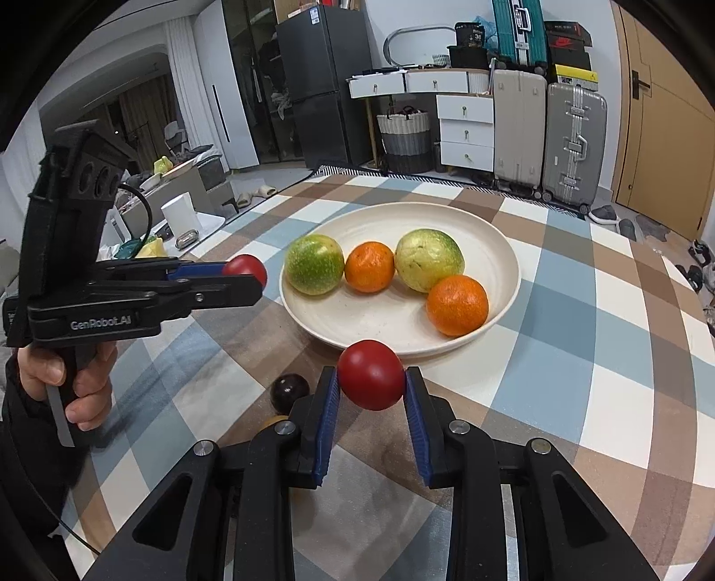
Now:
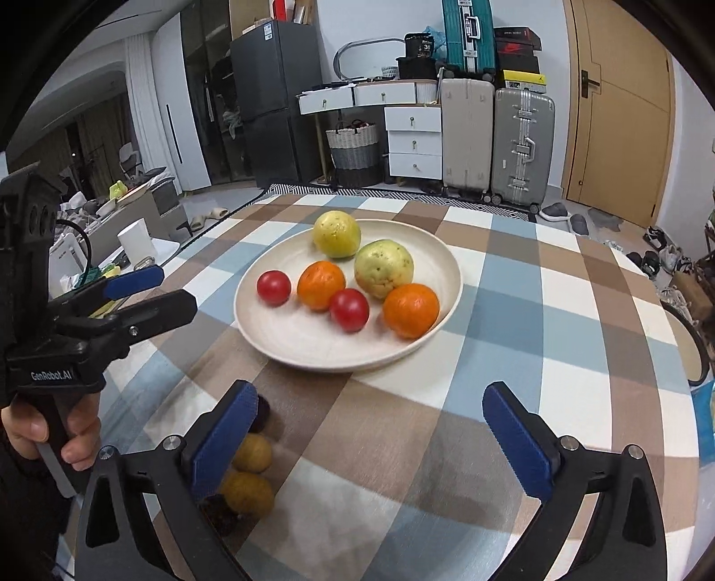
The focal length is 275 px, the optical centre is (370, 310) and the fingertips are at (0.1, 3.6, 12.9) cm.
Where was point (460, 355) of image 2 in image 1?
[513, 352]
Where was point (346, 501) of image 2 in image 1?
[380, 494]
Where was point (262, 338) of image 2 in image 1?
[307, 316]
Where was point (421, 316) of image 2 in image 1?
[471, 310]
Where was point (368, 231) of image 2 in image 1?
[423, 216]
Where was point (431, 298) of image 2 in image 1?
[480, 293]
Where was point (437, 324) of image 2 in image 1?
[492, 318]
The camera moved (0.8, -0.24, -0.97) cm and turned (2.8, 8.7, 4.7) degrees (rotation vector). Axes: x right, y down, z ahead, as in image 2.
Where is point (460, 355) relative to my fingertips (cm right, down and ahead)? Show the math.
Same point in image 1: (513, 352)
Lens distortion: too large to triangulate
Estimated depth ≈ 18.9 cm
Right of the camera ≈ 6.5 cm
Down from the camera ≈ 3.3 cm
Offset = (right, down, depth) - fingertips = (6.5, 3.3, 18.9) - (0.1, 3.6, 12.9) = (6.4, -0.3, 6.0) cm
Would the fingertips close on that exact spot? no
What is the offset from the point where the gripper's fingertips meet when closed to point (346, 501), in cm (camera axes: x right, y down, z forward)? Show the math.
Same point in image 1: (380, 494)
Lens distortion: too large to triangulate
Estimated depth ≈ 12.4 cm
Right of the camera ≈ -1.3 cm
Down from the camera ≈ 10.5 cm
Offset = (right, down, depth) - fingertips = (-1.3, 10.5, 12.4) - (0.1, 3.6, 12.9) = (-1.4, 6.9, -0.5) cm
Would the fingertips close on that exact spot? no
